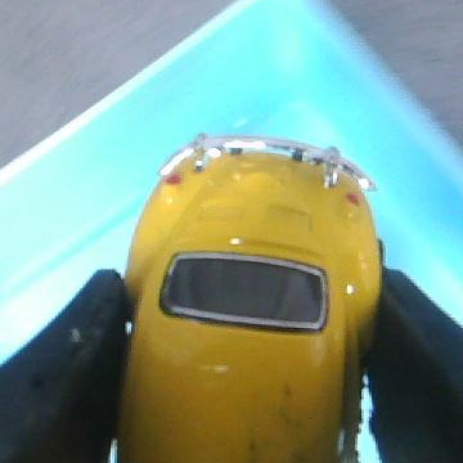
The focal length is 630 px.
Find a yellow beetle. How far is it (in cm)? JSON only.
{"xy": [254, 268], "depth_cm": 10.2}
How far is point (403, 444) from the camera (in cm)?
6.6
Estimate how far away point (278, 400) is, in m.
0.094
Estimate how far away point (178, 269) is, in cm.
10.2
